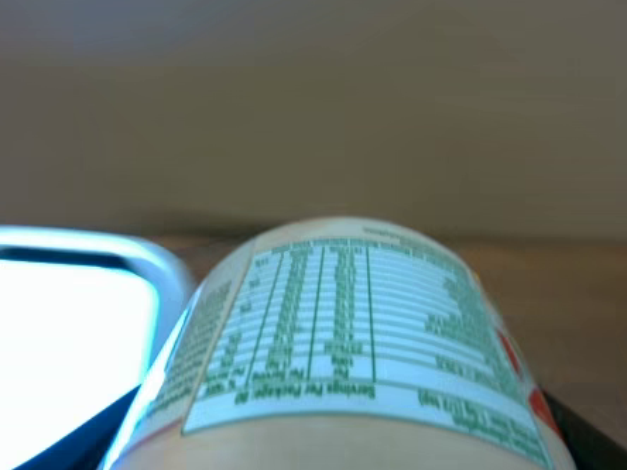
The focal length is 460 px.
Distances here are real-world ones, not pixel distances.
distance the spot at pixel (579, 458) to the spot at pixel (96, 280): 16.7 cm.
more distant: the spot at pixel (240, 167) or the spot at pixel (472, 220): The spot at pixel (472, 220).
the spot at pixel (96, 280) or the spot at pixel (579, 194) farther away: The spot at pixel (579, 194).
the spot at pixel (544, 282) or the spot at pixel (579, 458) in front: The spot at pixel (579, 458).
